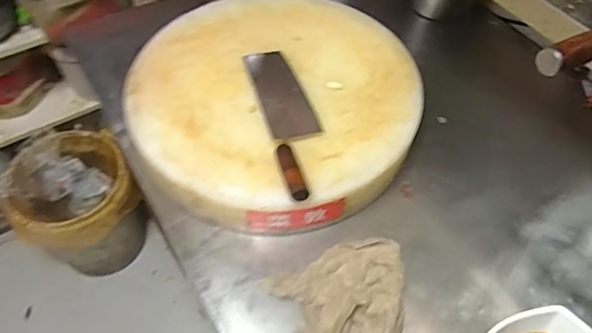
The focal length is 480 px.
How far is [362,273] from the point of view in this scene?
0.64 metres

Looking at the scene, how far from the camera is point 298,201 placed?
63.2 centimetres

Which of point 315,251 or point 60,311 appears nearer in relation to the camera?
point 315,251

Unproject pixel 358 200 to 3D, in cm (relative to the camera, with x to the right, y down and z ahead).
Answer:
(9.2, 5.0, 70.9)

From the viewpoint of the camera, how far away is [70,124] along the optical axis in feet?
4.75

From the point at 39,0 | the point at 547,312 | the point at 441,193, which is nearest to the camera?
the point at 547,312

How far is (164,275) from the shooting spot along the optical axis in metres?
1.52

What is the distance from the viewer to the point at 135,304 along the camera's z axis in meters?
1.49

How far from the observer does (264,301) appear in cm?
65.0

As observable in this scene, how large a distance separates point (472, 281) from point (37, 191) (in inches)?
47.46

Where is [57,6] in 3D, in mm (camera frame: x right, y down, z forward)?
(-581, -390, 1173)

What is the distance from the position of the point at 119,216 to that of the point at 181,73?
2.292ft

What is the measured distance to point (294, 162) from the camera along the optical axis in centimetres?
66.4

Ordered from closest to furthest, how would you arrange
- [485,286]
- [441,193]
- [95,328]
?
1. [485,286]
2. [441,193]
3. [95,328]

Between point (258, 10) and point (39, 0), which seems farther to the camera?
point (39, 0)

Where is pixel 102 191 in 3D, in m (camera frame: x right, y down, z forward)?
(-0.586, 0.075, 1.456)

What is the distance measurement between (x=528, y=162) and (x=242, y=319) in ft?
1.74

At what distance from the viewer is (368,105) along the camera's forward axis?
75.6 centimetres

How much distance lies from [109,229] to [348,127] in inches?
35.26

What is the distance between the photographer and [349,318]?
2.011 ft

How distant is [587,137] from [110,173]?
4.062 feet

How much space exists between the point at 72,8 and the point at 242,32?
573 mm

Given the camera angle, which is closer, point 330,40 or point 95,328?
point 330,40
